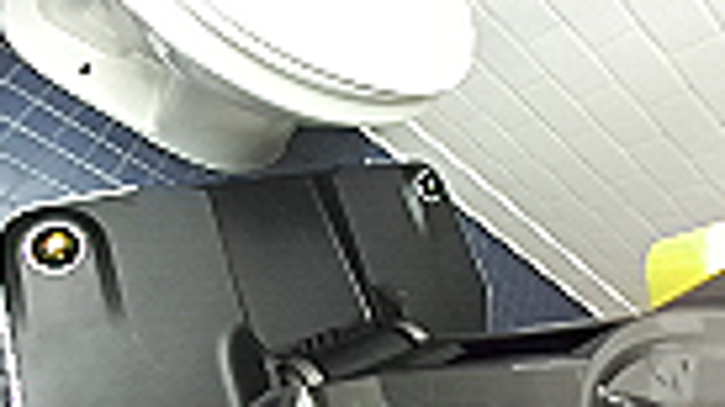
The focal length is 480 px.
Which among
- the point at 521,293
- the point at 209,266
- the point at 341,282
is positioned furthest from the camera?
the point at 521,293

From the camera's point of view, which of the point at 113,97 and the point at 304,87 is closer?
the point at 304,87

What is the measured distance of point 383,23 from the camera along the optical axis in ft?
1.920

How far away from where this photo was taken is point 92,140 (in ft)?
2.354

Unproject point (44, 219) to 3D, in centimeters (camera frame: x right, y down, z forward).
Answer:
(-33.3, 1.7, 49.3)

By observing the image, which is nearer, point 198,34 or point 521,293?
point 198,34

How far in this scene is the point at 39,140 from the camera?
67.8cm

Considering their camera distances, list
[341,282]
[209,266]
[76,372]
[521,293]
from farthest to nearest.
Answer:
[521,293] > [341,282] > [209,266] > [76,372]

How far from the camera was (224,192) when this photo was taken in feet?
2.136

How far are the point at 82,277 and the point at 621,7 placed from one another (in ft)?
2.626

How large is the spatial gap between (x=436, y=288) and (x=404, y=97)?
350 mm

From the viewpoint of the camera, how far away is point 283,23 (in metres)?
0.494

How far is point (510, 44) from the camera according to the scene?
82.7cm

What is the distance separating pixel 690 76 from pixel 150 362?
0.868 m

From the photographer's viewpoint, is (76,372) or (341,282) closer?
(76,372)

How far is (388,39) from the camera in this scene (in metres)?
0.578

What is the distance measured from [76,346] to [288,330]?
0.810 feet

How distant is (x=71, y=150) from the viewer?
696mm

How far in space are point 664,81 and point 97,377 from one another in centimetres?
89.7

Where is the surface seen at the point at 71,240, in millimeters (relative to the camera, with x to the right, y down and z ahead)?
(-309, 39, 498)

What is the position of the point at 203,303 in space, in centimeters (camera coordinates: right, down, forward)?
(-18.5, 11.8, 54.7)

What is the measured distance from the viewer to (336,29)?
0.534 m

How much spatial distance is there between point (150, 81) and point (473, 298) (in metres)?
0.639
